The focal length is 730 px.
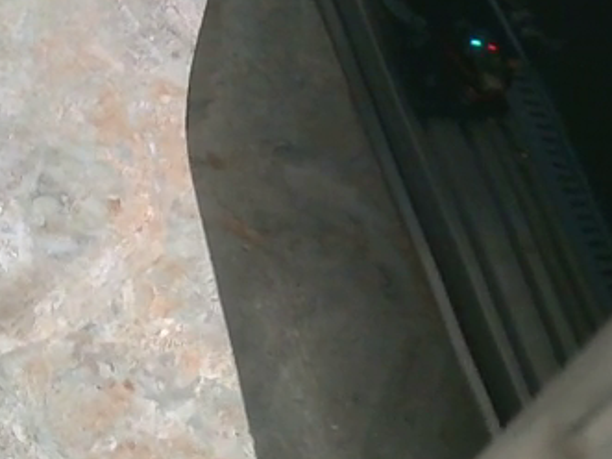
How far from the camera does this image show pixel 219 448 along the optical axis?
32.4cm

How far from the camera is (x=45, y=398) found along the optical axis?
1.021ft

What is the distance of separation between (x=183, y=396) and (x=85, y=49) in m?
0.203

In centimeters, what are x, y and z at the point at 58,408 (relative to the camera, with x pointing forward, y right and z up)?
(31.1, -10.4, -7.5)

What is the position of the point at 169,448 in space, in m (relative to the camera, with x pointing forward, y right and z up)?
(0.317, -0.059, -0.095)

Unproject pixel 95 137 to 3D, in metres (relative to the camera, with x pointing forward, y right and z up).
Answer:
(0.382, -0.108, 0.047)

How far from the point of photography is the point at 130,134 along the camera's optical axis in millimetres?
391

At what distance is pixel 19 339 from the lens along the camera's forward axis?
320 mm

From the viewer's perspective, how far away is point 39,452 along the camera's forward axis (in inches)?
11.82

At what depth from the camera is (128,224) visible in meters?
0.364

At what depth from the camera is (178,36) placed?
0.436m

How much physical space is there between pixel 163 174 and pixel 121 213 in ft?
0.108

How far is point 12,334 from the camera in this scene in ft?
1.050

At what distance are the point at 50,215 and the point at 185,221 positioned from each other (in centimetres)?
6.4

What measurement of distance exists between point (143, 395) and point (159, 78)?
7.19 inches

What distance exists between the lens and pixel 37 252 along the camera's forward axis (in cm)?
34.2
